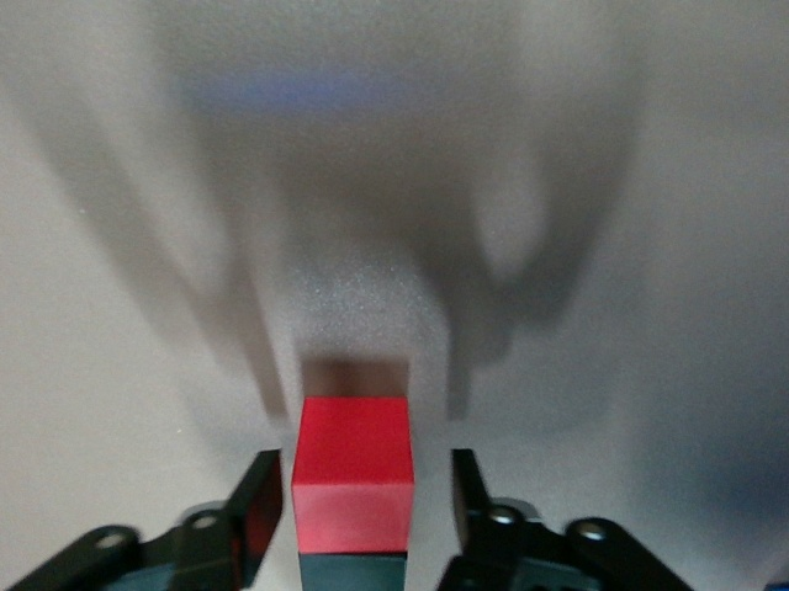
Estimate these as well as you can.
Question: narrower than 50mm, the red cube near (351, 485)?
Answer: yep

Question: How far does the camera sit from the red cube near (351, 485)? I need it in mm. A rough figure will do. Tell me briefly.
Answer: Somewhere near 131mm.

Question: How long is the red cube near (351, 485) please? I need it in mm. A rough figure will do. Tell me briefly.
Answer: 48mm, roughly.

